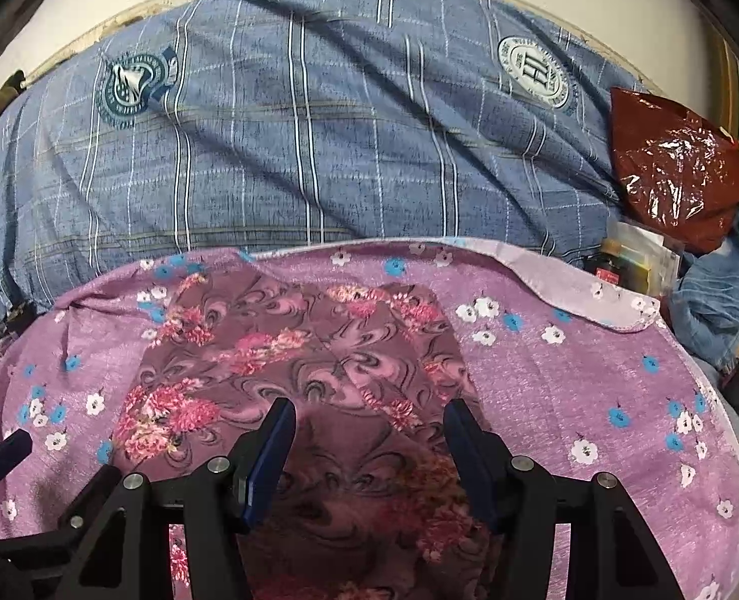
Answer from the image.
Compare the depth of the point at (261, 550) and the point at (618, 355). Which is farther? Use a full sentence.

Of the point at (261, 550) and the point at (618, 355), the one farther from the camera is the point at (618, 355).

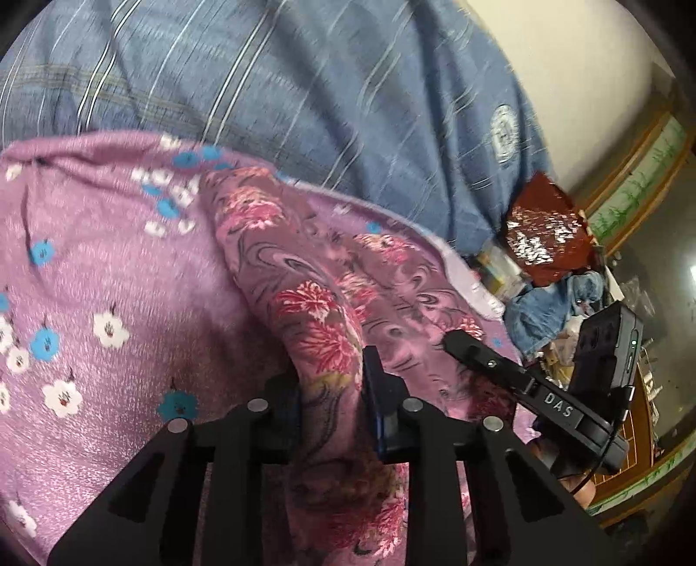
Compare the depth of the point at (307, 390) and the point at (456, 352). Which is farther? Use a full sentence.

Of the point at (307, 390) and the point at (456, 352), the one farther from the camera is the point at (456, 352).

